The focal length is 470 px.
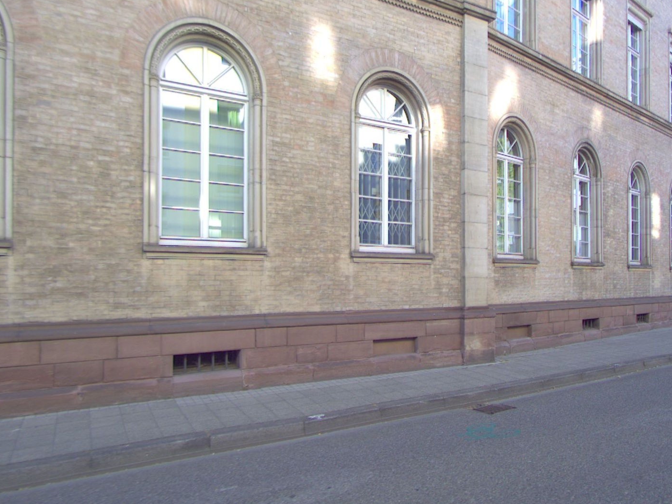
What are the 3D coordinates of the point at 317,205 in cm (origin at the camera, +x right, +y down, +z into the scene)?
(-27, -65, 689)

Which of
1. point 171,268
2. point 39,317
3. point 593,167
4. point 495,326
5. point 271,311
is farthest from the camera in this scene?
point 593,167

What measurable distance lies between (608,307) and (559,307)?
7.84ft

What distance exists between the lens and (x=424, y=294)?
306 inches

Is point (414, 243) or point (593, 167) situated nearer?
point (414, 243)

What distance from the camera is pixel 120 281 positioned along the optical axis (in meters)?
5.72

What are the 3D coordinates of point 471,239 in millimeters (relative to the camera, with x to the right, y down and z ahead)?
(2374, -213, 8177)

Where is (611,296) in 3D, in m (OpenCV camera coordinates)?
(7.19, 1.11, 12.01)

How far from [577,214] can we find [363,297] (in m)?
7.47

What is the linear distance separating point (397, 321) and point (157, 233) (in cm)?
371

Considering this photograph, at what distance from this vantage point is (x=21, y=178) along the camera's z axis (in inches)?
209

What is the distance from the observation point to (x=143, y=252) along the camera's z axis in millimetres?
5836

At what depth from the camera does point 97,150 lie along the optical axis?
5.66 meters

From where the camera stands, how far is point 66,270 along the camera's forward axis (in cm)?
550

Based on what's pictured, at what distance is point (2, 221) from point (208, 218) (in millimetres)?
2429

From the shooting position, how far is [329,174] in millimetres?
7059

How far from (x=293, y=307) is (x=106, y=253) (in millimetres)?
2452

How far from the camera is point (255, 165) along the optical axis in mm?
6522

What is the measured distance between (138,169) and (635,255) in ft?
44.3

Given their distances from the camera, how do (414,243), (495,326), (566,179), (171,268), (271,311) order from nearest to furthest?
1. (171,268)
2. (271,311)
3. (414,243)
4. (495,326)
5. (566,179)

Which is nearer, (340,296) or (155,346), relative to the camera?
(155,346)

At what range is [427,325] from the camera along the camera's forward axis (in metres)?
7.62

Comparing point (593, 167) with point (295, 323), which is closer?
point (295, 323)
